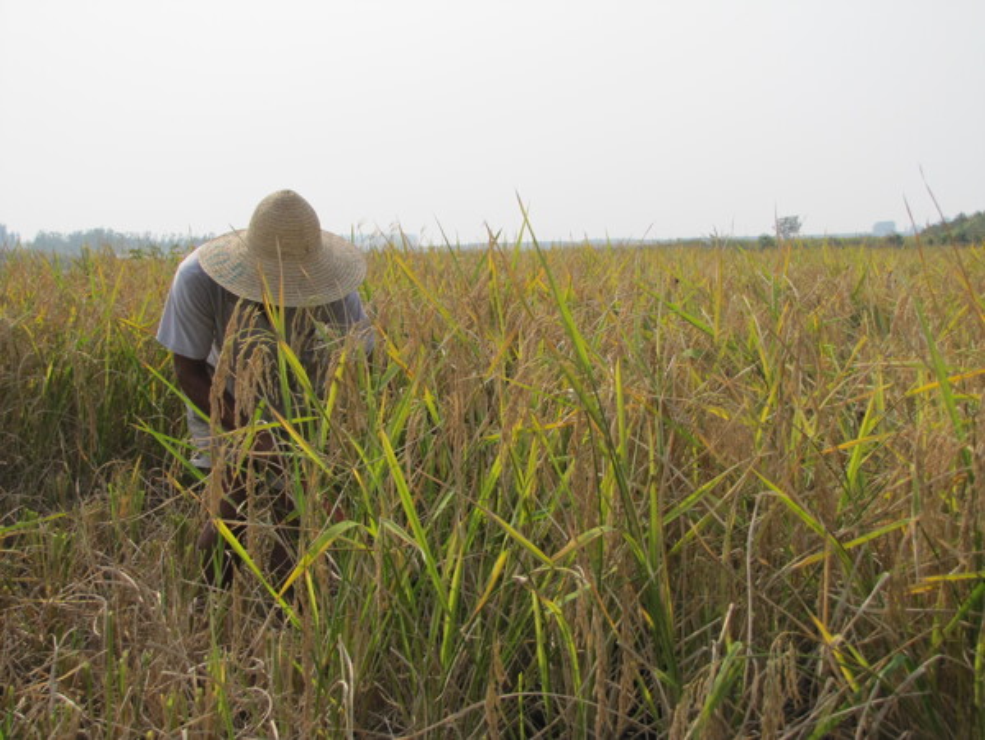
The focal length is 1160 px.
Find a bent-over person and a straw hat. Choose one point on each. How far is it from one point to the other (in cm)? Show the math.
Bent-over person: pixel (247, 332), depth ≈ 267.7 cm
Straw hat: pixel (284, 256), depth ≈ 283.3 cm
Difference in the image plane ≈ 19.9 cm
Depth difference = 283.3 - 267.7 = 15.6 cm
Distance = sqrt(difference in the image plane^2 + depth difference^2) = sqrt(19.9^2 + 15.6^2) = 25.3 cm
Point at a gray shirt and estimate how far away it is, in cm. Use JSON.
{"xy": [217, 309], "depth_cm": 294.6}
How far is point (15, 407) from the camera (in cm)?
338.2
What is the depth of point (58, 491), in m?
3.154
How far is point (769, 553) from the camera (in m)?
2.001
